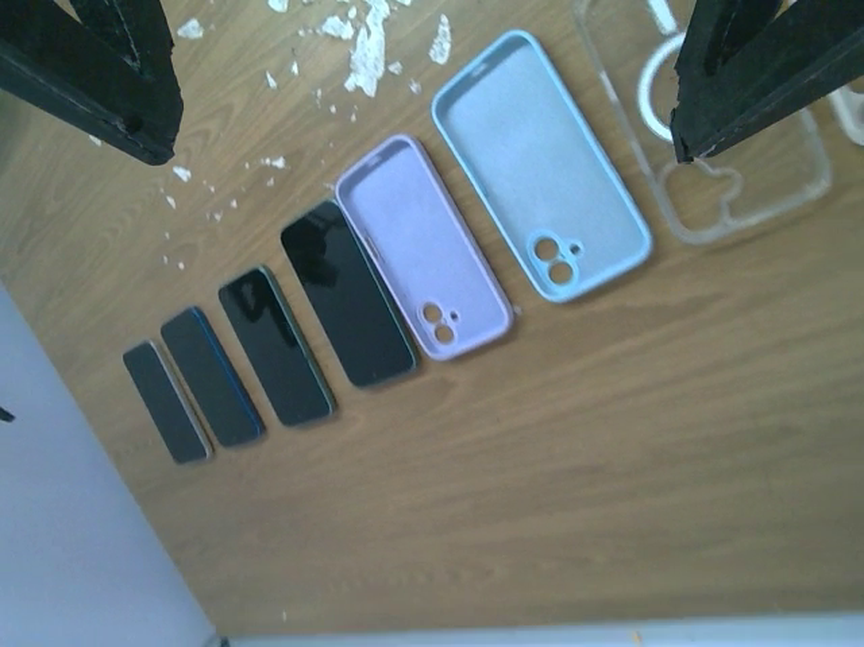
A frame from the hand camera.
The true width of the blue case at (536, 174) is 3.1 inches.
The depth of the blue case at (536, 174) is 12.6 inches.
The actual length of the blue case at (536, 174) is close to 6.0 inches.
